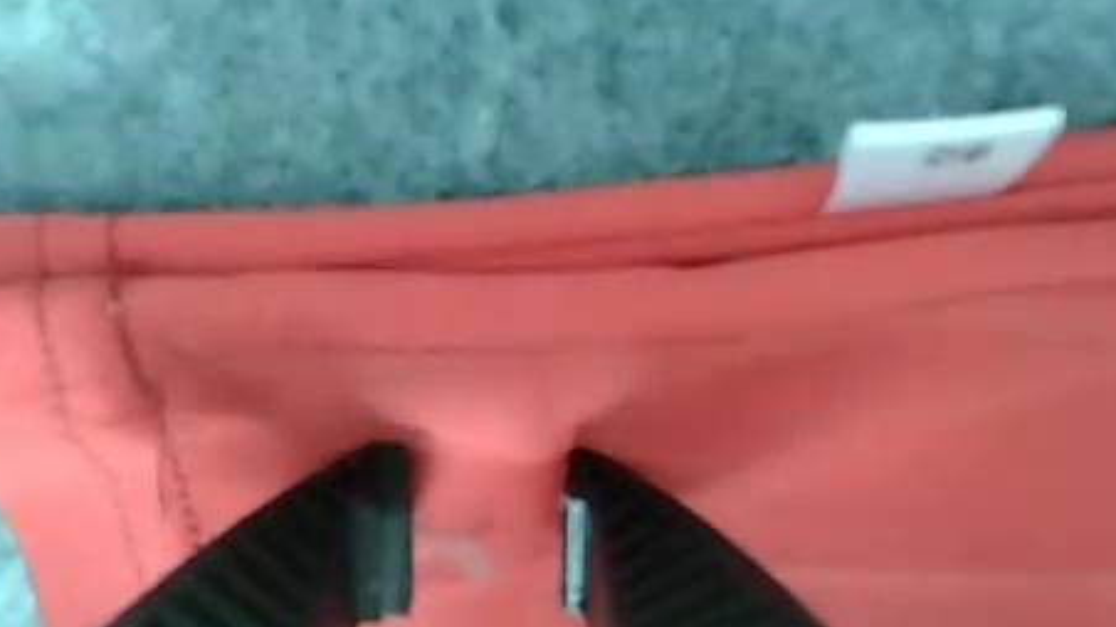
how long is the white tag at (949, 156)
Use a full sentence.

The actual length of the white tag at (949, 156) is close to 21 mm.

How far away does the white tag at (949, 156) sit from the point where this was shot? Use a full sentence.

The camera's distance to the white tag at (949, 156) comes out to 108 mm.

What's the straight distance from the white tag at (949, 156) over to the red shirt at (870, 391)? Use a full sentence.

The estimated distance from the red shirt at (870, 391) to the white tag at (949, 156) is 26 mm.

